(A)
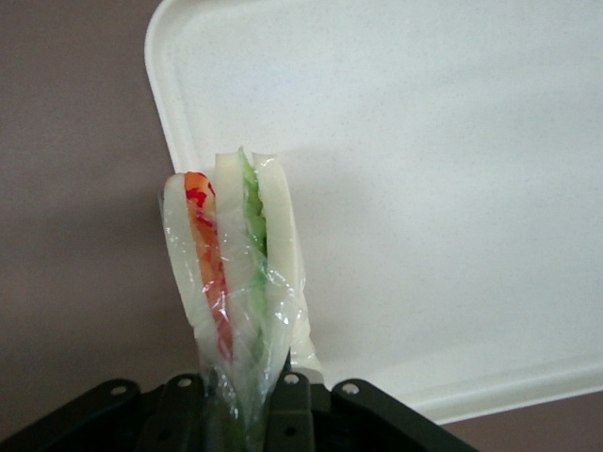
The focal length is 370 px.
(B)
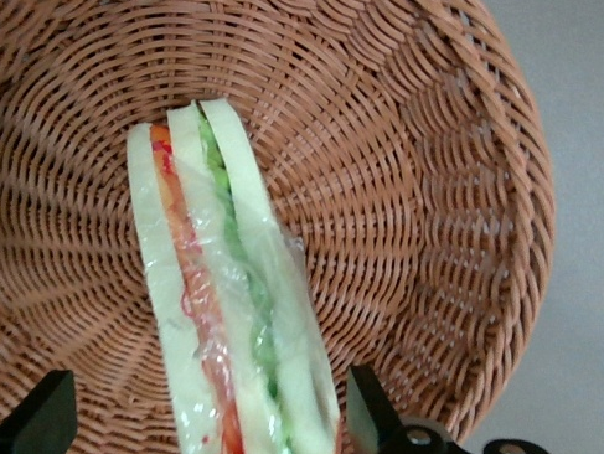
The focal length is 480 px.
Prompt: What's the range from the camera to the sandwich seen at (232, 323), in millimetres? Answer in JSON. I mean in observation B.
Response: {"result_mm": 151}

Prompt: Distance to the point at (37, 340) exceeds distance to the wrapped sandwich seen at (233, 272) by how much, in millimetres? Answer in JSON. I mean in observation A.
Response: {"result_mm": 91}

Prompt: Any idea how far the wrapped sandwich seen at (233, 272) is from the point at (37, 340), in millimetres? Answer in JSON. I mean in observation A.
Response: {"result_mm": 170}

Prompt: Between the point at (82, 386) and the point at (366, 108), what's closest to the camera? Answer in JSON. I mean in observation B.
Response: {"result": "point at (366, 108)"}

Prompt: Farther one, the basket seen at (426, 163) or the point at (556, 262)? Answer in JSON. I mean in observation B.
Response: {"result": "point at (556, 262)"}

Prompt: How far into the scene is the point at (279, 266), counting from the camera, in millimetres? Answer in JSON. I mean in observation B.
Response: {"result_mm": 165}

